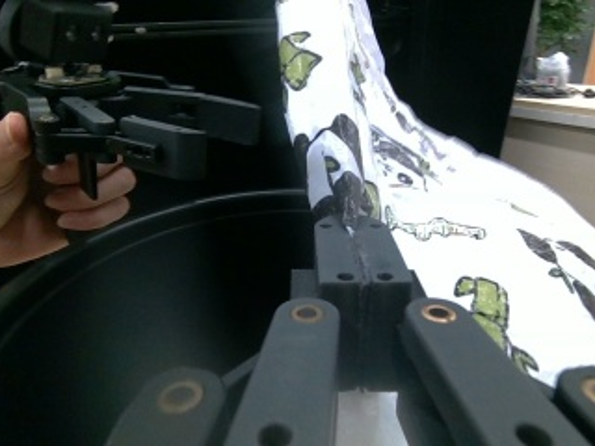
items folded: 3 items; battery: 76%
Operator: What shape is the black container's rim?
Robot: Round and curved
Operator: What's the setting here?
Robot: It looks like an indoor workspace, with a pale counter and a green plant in the background.
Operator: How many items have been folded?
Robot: 3 items have been folded.
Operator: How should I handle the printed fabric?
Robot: Grip it firmly by an edge and lift it slowly so it doesn't snag or slip.
Operator: Given point (491, 140) and the black bucket located at (103, 279), return the one farther from the camera. Reply in plain English.
Robot: Point (491, 140) is farther.
Operator: Which of the two, the white printed bag located at (439, 233) or point (60, 300), is further from the camera? Reply in plain English.
Robot: point (60, 300)
